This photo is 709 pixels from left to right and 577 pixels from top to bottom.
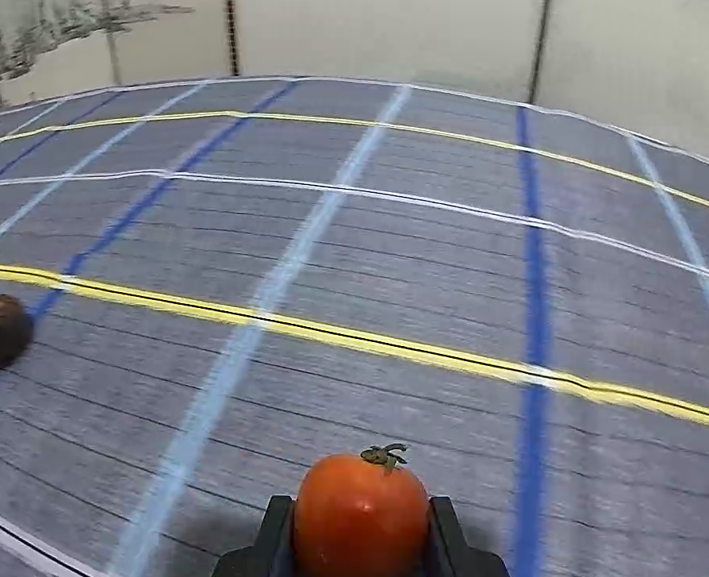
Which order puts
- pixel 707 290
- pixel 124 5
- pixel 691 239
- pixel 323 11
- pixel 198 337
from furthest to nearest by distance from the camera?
pixel 124 5
pixel 323 11
pixel 691 239
pixel 707 290
pixel 198 337

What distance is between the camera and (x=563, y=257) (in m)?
0.218

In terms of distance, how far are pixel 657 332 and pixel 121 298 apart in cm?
23.0

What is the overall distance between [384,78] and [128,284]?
0.667 m

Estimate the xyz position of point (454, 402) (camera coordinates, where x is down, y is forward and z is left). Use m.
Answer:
(0.036, 0.151, -0.032)

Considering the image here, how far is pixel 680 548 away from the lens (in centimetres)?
10.7

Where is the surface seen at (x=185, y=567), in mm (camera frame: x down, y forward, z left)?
(71, 107, 45)

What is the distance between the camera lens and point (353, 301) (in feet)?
0.621

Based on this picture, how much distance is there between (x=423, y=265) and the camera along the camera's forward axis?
0.208 m

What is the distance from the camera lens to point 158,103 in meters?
0.422

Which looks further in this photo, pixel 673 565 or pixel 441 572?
pixel 673 565

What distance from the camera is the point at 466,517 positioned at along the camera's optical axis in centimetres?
12.0

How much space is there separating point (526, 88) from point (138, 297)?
69.4cm

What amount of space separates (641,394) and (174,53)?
1.008 meters

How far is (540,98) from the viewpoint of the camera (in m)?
0.693

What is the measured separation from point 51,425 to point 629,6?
0.784 m

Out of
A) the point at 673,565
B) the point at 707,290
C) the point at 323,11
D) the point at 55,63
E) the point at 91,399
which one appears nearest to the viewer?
the point at 673,565

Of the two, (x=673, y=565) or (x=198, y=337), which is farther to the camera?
(x=198, y=337)

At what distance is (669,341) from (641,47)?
0.612 meters

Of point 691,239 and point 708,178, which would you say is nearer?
point 691,239

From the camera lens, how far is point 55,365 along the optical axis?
0.536 feet

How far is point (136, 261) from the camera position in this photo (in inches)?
8.41

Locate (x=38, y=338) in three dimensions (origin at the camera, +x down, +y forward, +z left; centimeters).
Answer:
(1.5, 17.6, 13.4)
